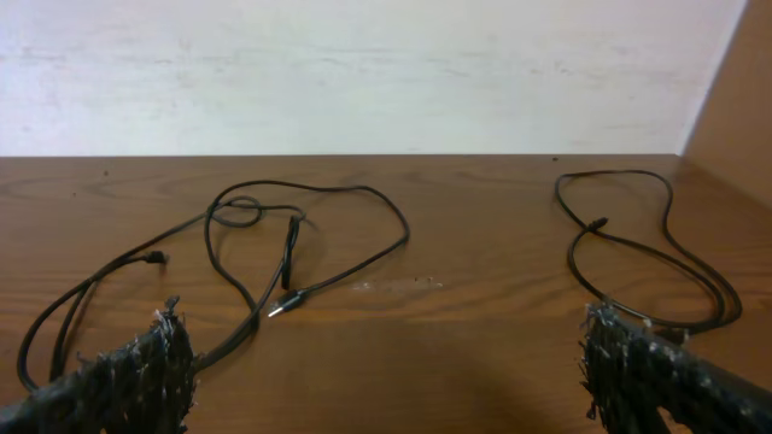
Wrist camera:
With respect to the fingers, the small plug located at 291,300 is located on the left.
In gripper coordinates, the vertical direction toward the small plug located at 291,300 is down.
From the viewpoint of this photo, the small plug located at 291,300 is 33.5 cm away.
